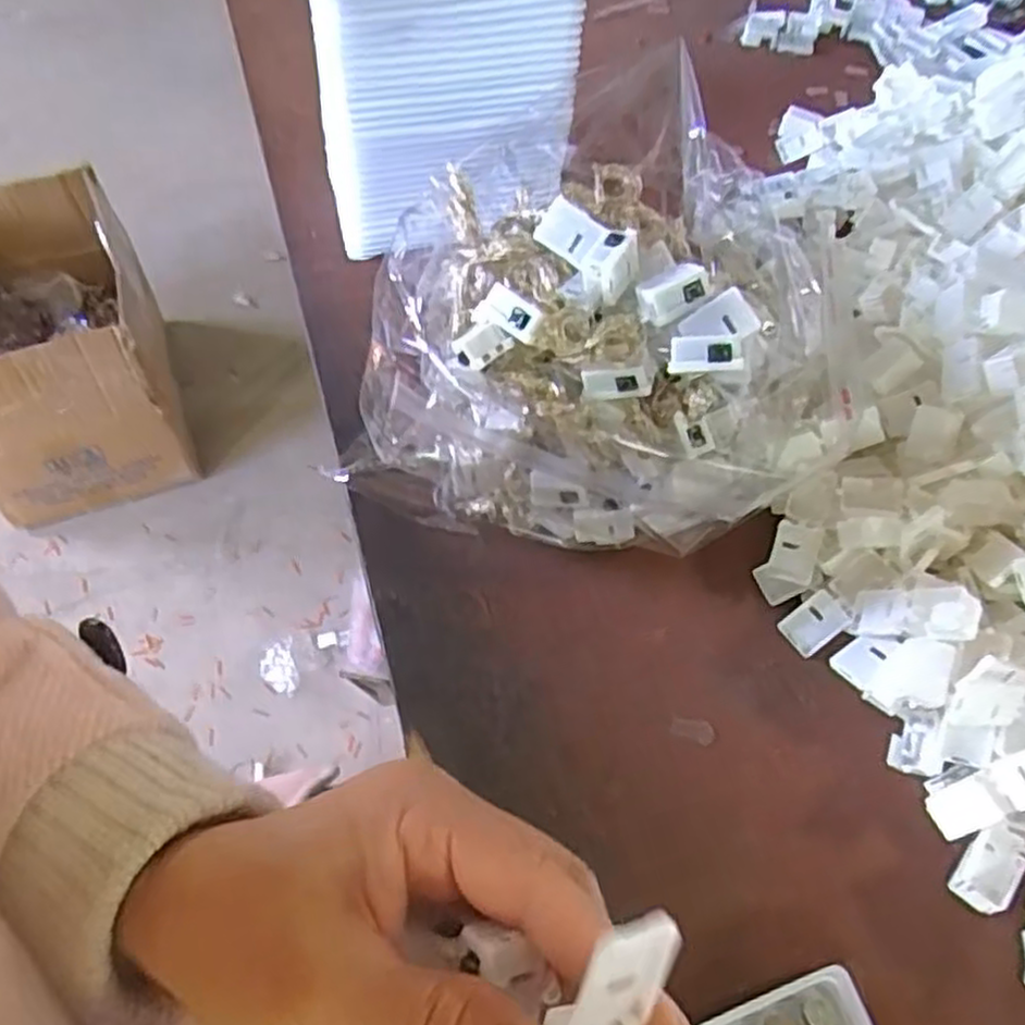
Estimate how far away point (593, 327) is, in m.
0.304
